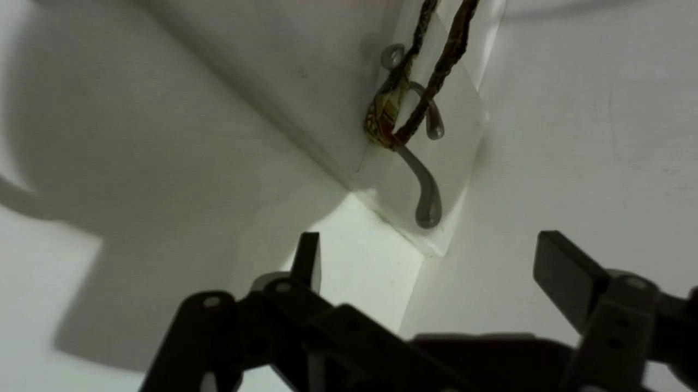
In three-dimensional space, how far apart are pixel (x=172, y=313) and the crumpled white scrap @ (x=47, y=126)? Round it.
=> I can't see the crumpled white scrap here.
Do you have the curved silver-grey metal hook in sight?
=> Yes
